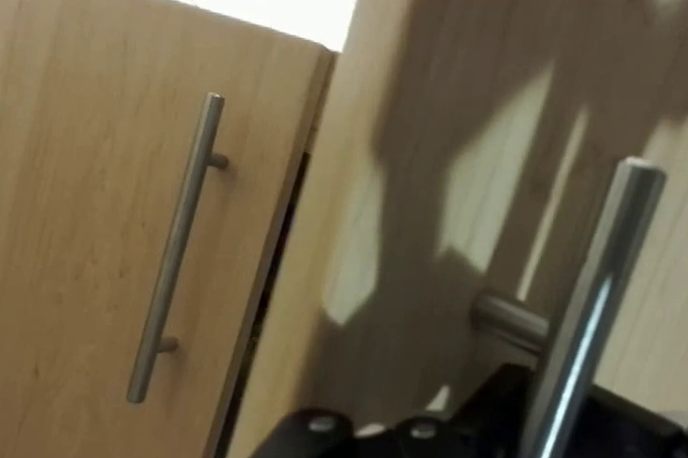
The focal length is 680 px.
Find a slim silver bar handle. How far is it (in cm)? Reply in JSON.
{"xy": [203, 159], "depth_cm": 41.8}
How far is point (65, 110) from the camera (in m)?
0.468
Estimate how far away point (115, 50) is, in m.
0.454
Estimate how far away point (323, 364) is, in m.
0.139
